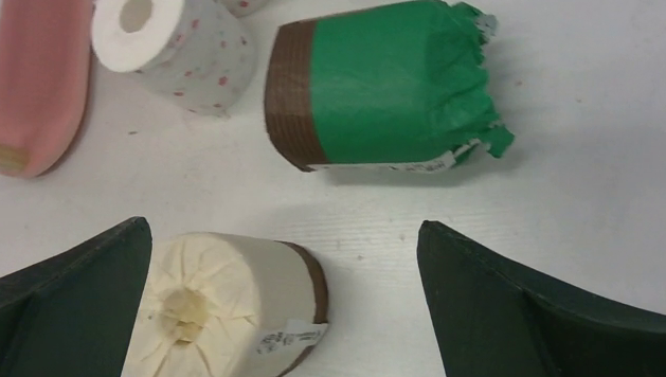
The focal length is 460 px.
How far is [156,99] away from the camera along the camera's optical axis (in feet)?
1.645

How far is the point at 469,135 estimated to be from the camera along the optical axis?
0.294 m

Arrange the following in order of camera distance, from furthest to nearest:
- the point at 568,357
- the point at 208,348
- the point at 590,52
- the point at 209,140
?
the point at 209,140 → the point at 590,52 → the point at 208,348 → the point at 568,357

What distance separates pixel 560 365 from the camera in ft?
0.248

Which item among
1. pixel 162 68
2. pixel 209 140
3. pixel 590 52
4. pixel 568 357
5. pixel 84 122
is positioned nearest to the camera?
pixel 568 357

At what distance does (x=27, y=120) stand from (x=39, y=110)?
24 mm

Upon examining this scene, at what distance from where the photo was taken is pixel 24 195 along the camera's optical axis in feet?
1.816

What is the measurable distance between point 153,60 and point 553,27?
312 millimetres

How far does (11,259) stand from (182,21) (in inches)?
15.86

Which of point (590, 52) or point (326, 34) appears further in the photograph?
point (590, 52)

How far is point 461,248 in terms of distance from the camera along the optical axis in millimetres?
117

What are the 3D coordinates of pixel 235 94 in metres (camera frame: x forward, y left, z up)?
(0.448, 0.097, 0.093)

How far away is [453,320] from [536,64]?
0.966 feet

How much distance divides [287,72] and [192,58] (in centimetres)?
11.7

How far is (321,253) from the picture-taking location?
1.276 feet

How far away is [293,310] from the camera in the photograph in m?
0.315

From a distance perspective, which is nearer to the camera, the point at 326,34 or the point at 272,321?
the point at 272,321

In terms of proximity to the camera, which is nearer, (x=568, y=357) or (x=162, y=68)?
(x=568, y=357)

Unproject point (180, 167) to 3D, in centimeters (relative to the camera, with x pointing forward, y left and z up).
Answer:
(46.6, 15.9, 2.1)

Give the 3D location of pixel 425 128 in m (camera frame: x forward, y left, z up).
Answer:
(0.290, -0.056, 0.037)

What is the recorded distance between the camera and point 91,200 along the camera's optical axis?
50.6 cm

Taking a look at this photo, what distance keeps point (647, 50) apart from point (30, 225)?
0.643 m

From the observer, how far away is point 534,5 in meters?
0.366
